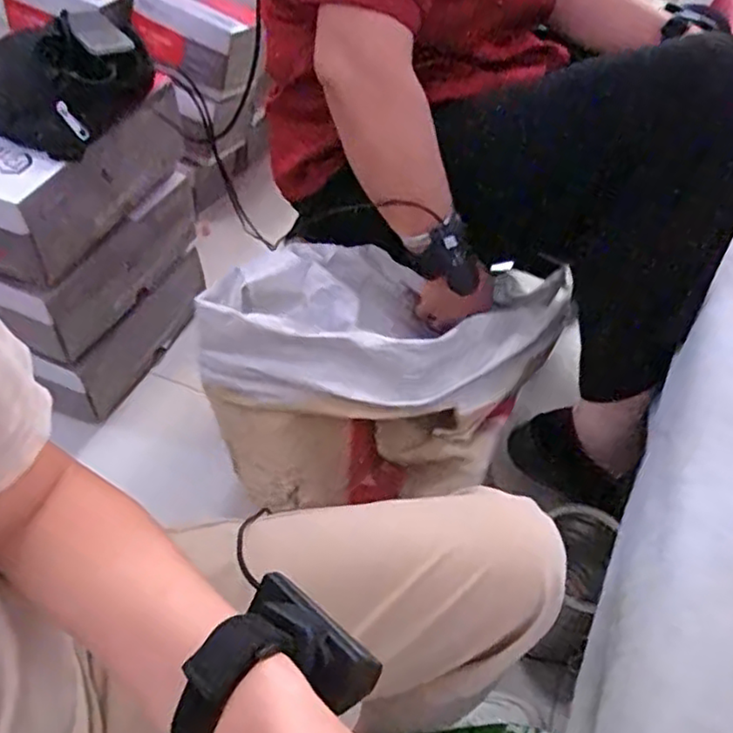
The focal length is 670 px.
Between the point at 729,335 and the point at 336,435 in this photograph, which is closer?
the point at 729,335

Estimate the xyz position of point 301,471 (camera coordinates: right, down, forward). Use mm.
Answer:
(-72, 115, 739)

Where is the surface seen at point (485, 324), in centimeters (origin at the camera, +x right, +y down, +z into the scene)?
(12.9, -4.5, 72.9)

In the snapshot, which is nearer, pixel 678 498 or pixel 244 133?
pixel 678 498

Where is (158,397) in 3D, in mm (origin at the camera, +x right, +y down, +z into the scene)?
(-316, 48, 1025)

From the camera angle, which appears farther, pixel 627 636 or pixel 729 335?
pixel 729 335

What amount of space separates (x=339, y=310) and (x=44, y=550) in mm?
482

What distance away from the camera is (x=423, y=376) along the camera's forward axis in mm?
686

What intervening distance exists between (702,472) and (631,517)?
64 mm

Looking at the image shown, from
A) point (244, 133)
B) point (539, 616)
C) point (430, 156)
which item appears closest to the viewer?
point (539, 616)

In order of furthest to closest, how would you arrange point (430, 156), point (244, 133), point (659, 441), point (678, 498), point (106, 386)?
point (244, 133)
point (106, 386)
point (430, 156)
point (659, 441)
point (678, 498)

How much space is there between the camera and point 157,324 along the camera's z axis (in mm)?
1033

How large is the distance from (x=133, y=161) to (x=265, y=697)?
77.2 centimetres

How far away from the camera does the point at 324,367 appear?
0.687 m

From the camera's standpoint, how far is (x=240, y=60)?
108.7cm

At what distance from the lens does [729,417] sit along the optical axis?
54.7 cm

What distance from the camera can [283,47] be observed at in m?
0.744

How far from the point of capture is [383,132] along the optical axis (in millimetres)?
649

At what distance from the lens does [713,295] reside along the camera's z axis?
63.1 cm

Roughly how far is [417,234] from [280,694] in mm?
498

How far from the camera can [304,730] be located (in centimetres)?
25.1

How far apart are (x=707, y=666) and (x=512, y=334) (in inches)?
16.11

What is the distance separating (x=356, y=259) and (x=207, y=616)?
543 millimetres
